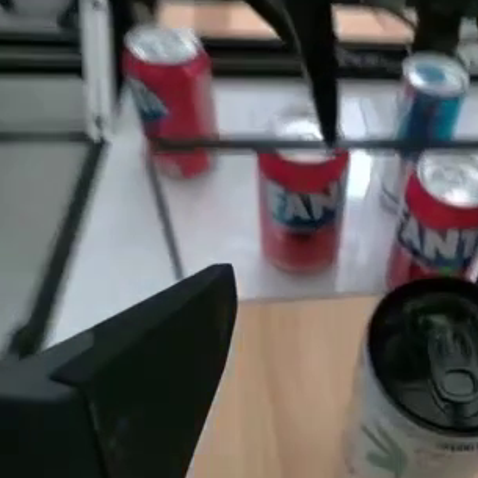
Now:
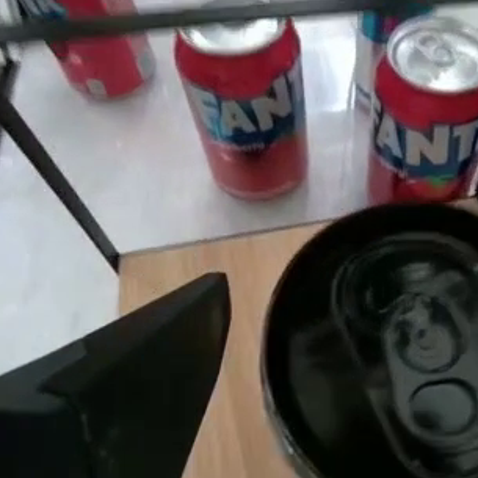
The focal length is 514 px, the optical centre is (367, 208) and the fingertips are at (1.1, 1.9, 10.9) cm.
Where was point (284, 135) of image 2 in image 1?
[326, 224]
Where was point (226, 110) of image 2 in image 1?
[290, 201]
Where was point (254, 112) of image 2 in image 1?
[311, 204]
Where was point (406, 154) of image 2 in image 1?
[424, 248]
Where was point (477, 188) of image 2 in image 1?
[475, 281]
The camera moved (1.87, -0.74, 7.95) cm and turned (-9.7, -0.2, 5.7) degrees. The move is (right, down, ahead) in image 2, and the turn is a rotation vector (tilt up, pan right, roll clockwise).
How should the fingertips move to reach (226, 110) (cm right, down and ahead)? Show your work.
In image 1: (290, 201)
Lens distortion: small
With the camera's turn undone = (290, 201) rotated by (9.7, 0.2, -5.7) degrees = (286, 121)
Disparity in x = 286 − 226 = 60 px
Pixels from centre = 286 − 367 = -81 px
Depth = (focal length × move right − pixels from centre × move ahead) ÷ disparity = (514 × 1.87 − (-81) × 7.95) ÷ 60 = (961.18 − (-643.95)) ÷ 60 = 1605.13 ÷ 60 = 26.8 cm
Right of the camera = (x − centre x) × depth ÷ focal length = (226 − 367) × 26.8 ÷ 514 = -7.4 cm
Down from the camera = (y − centre y) × depth ÷ focal length = (110 − 208) × 26.8 ÷ 514 = -5.1 cm
From the fingertips = (right, down, depth) − fingertips = (-7.4, -5.1, 26.8) − (1.1, 1.9, 10.9) = (-8.5, -7.0, 15.9) cm
Would closing now pinch that exact spot? no
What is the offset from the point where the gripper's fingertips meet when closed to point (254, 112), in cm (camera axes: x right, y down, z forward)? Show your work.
In image 1: (311, 204)
Lens distortion: small
With the camera's turn undone = (311, 204) rotated by (9.7, 0.2, -5.7) degrees = (307, 122)
Disparity in x = 307 − 254 = 53 px
Pixels from centre = 307 − 367 = -60 px
Depth = (focal length × move right − pixels from centre × move ahead) ÷ disparity = (514 × 1.87 − (-60) × 7.95) ÷ 53 = (961.18 − (-477)) ÷ 53 = 1438.18 ÷ 53 = 27.1 cm
Right of the camera = (x − centre x) × depth ÷ focal length = (254 − 367) × 27.1 ÷ 514 = -6.0 cm
Down from the camera = (y − centre y) × depth ÷ focal length = (112 − 208) × 27.1 ÷ 514 = -5.1 cm
From the fingertips = (right, down, depth) − fingertips = (-6.0, -5.1, 27.1) − (1.1, 1.9, 10.9) = (-7.1, -7.0, 16.2) cm
Would closing now pinch that exact spot? no
